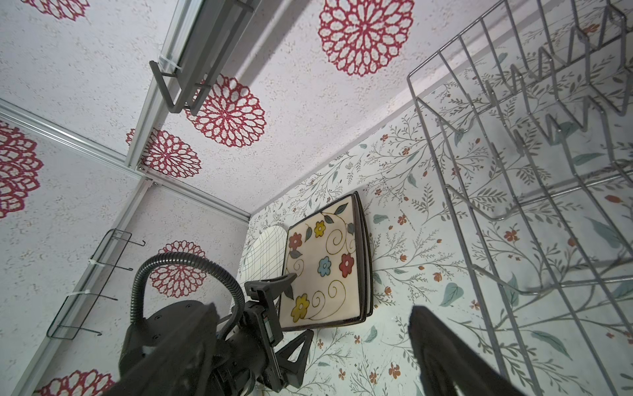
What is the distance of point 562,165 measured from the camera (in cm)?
25.3

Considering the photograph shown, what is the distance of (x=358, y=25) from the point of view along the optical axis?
1.350ft

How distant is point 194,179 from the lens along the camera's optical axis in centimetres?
78.3

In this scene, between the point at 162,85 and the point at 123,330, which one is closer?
the point at 162,85

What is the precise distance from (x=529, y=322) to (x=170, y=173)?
0.914m

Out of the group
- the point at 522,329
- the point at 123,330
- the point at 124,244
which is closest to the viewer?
the point at 522,329

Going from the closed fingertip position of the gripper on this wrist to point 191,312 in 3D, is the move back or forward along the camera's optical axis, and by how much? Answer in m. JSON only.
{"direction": "forward", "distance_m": 0.116}

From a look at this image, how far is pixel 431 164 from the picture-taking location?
381 mm

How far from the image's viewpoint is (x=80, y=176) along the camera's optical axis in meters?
0.635

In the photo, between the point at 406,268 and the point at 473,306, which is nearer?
the point at 473,306

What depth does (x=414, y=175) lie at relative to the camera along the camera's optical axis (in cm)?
39.5

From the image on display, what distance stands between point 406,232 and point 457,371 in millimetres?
315

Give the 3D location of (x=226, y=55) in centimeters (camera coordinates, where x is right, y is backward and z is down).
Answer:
(-14.4, -36.3, -21.2)

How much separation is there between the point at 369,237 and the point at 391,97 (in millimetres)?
313

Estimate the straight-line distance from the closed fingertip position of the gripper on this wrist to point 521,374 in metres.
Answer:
0.260

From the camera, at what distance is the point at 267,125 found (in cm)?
59.3

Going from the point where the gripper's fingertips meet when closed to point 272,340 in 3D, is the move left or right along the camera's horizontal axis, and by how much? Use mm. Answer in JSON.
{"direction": "left", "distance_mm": 52}

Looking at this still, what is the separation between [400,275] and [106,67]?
28.10 inches

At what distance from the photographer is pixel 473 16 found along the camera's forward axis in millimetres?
391

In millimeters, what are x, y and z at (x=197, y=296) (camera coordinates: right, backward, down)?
(-384, -730, 320)

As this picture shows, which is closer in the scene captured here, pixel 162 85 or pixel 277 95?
pixel 162 85

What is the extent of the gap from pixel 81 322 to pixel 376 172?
757 millimetres

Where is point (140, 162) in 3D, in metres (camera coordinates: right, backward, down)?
(-0.562, -0.714, -0.092)

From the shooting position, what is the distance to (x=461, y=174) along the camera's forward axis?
335 mm

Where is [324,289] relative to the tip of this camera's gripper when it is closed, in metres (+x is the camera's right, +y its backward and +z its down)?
(0.020, -0.300, 0.111)

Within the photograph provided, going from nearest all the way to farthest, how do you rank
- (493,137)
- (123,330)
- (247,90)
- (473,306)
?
1. (473,306)
2. (493,137)
3. (247,90)
4. (123,330)

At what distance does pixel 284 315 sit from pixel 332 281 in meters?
0.134
